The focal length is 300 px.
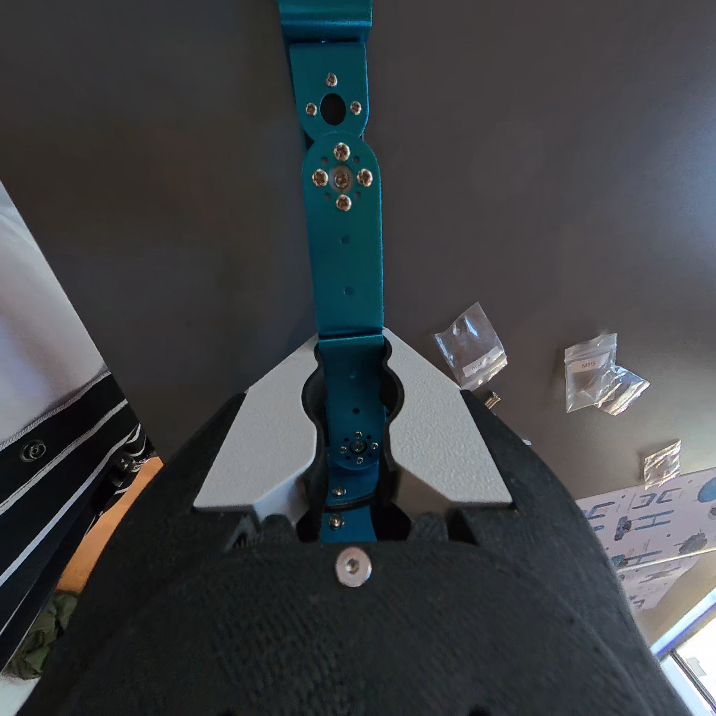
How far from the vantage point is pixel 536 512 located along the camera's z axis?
0.062m

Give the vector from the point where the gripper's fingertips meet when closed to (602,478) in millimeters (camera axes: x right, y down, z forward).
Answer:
(268, 144, 174)

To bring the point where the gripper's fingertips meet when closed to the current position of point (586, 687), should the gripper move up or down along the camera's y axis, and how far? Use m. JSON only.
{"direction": "down", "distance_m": 0.055}

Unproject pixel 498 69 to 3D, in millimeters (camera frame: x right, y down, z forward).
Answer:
(67, -137, 143)

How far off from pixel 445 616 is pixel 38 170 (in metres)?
0.220

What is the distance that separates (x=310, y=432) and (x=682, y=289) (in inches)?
11.59

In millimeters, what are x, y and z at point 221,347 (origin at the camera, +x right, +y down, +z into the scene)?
(-87, -7, 190)

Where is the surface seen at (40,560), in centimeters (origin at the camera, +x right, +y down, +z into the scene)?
(-22.9, 14.6, 21.7)

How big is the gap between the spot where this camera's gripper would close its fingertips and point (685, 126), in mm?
216

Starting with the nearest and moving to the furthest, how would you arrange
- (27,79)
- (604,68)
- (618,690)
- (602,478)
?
(618,690) → (27,79) → (604,68) → (602,478)

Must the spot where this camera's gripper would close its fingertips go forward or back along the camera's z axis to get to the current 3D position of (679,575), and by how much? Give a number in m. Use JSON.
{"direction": "forward", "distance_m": 0.342}

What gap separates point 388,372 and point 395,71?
0.140 meters

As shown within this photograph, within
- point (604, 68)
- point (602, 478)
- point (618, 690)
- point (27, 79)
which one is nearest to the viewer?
point (618, 690)

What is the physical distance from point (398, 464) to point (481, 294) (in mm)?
161

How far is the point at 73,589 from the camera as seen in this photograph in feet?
6.409

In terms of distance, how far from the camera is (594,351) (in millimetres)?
233

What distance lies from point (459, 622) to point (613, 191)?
0.236 metres

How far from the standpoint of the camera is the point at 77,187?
141mm

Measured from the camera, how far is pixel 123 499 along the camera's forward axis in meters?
1.586

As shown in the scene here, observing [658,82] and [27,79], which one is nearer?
[27,79]

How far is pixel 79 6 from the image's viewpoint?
0.115 m

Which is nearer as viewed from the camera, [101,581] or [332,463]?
[101,581]

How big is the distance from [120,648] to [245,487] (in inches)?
1.13

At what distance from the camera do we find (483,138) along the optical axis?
0.510 ft

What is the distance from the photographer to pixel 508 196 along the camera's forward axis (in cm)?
17.1

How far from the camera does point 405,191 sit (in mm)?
162

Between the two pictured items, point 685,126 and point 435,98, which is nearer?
point 435,98
